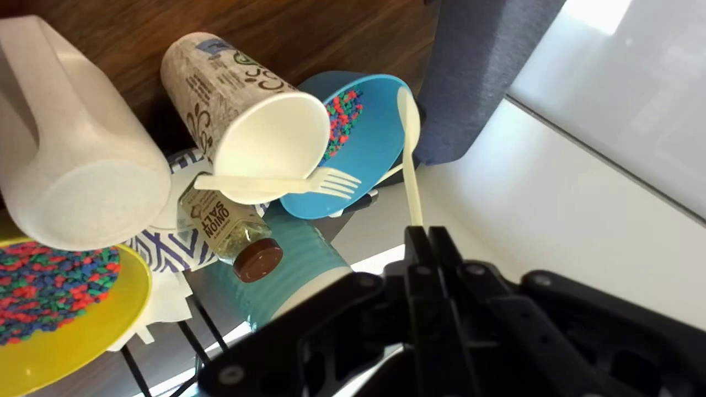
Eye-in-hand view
Question: For this image, determine the depth of the fork @ (276, 184).
Answer: Relative to the camera, the fork @ (276, 184) sits at a depth of 0.293 m.

Question: distance from camera to the spot at pixel (563, 211)?
Answer: The range from the camera to the spot at pixel (563, 211) is 1.605 m.

Question: How far does the camera sit from the spot at pixel (211, 205)?
Answer: From where the picture was taken, the spot at pixel (211, 205) is about 0.376 m away.

Question: What depth would a depth sensor at the camera report for the spot at pixel (211, 269)?
Answer: Looking through the camera, the spot at pixel (211, 269) is about 0.486 m away.

Question: Camera distance of the spot at pixel (300, 130)?
Answer: The camera is separated from the spot at pixel (300, 130) by 0.278 m.

Question: Guess how far the spot at pixel (248, 33) is from the lens.
Answer: The distance from the camera to the spot at pixel (248, 33) comes out to 0.335 m.

Question: Need depth of the spot at pixel (210, 337) from the camera.
Answer: The spot at pixel (210, 337) sits 0.633 m from the camera.

Question: What's the distance to the spot at pixel (132, 301) from the camera position?
Answer: By my estimate, the spot at pixel (132, 301) is 0.365 m from the camera.

